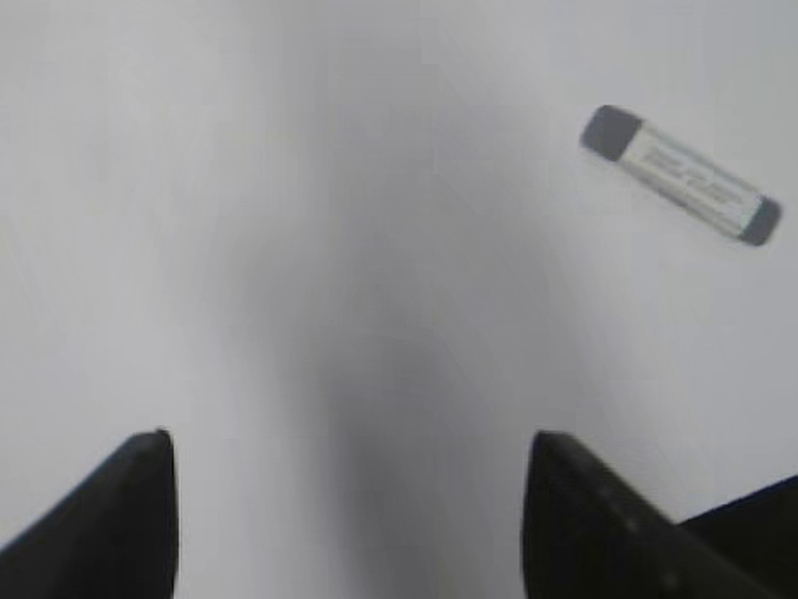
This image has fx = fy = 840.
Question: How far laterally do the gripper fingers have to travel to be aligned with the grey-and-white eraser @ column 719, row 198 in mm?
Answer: 120 millimetres to the right

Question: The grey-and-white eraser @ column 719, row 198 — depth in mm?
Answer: around 268 millimetres

